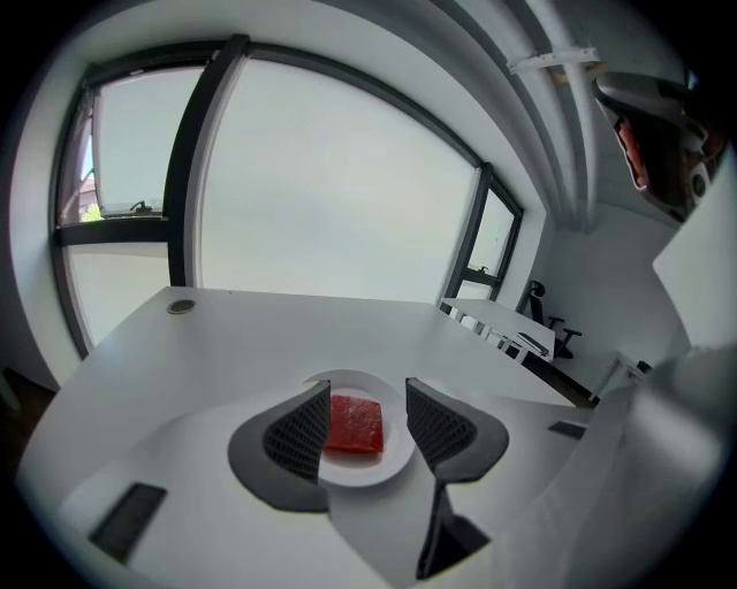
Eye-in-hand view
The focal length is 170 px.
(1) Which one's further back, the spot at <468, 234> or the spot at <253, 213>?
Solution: the spot at <468, 234>
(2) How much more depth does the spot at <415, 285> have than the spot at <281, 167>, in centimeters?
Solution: 61.3 cm
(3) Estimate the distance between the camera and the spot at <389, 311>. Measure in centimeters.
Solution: 53.7 cm
